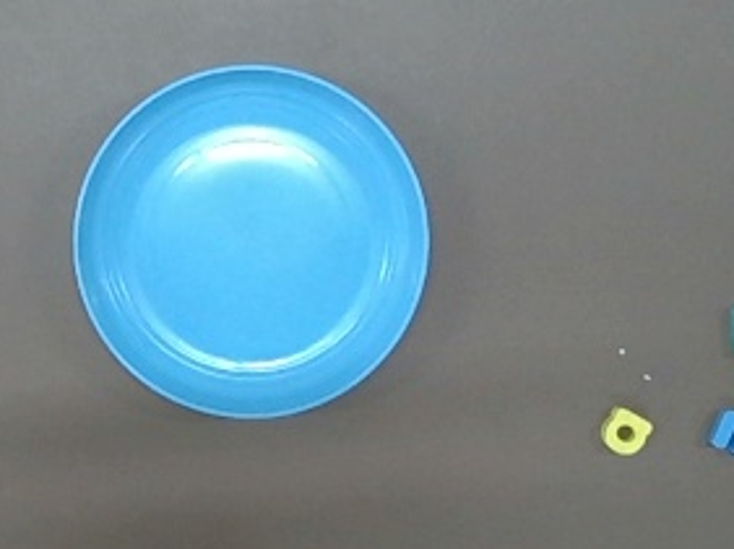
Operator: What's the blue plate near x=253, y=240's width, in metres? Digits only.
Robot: 0.198
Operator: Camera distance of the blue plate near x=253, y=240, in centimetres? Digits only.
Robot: 57.9
